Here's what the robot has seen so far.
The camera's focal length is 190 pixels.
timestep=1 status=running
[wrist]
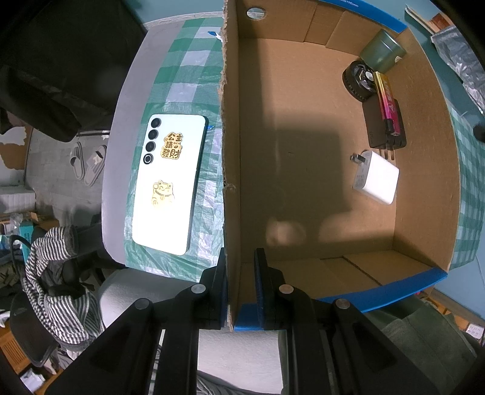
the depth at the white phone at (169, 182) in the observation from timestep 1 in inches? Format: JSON {"estimate_in": 8}
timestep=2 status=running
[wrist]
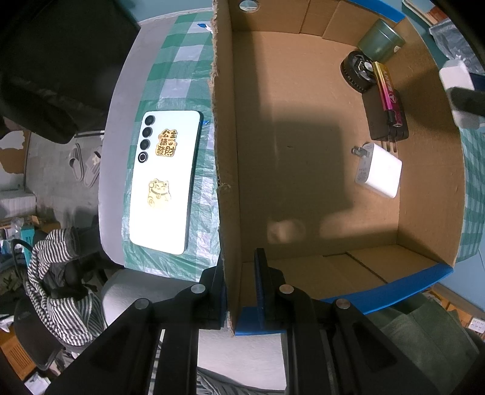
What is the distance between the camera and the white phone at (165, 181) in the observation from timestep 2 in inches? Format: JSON {"estimate_in": 8}
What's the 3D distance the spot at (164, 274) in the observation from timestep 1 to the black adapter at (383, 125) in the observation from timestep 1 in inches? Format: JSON {"estimate_in": 13}
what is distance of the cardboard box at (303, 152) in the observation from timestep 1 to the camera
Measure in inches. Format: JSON {"estimate_in": 8}
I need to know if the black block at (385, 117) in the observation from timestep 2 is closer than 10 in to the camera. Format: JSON {"estimate": true}
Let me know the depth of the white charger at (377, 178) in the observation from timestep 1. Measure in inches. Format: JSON {"estimate_in": 7}
